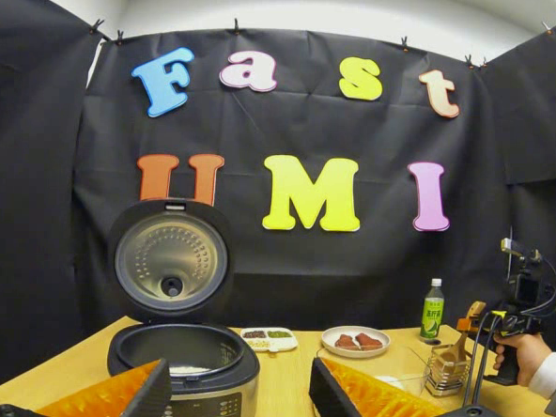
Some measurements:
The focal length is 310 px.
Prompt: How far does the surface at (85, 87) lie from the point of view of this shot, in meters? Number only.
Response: 0.966

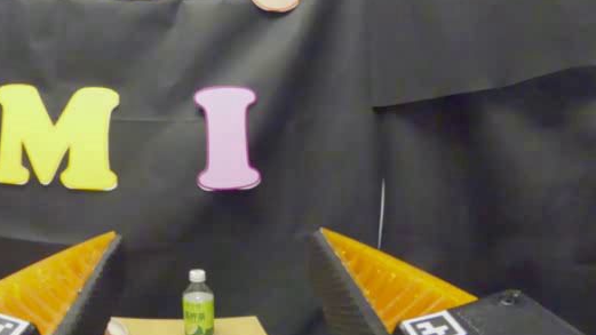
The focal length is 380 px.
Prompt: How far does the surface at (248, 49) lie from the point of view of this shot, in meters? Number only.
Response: 0.946

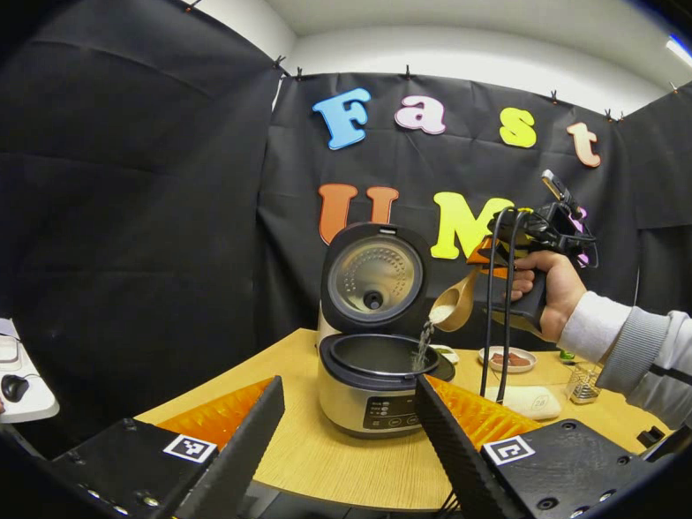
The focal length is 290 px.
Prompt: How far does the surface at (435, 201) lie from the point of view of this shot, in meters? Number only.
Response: 1.051

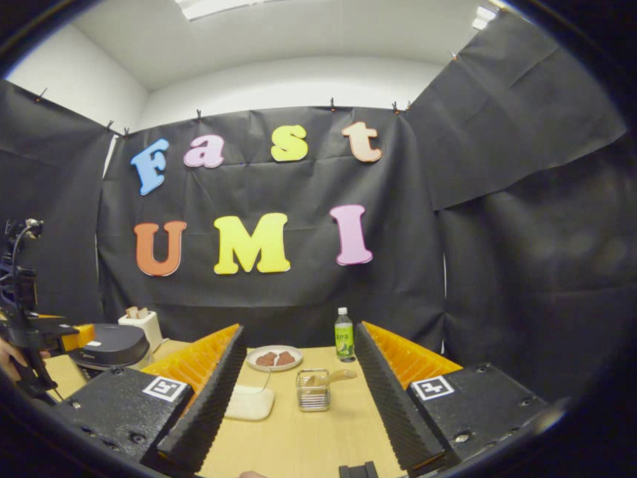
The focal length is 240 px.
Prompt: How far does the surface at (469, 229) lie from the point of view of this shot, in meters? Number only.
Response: 0.865

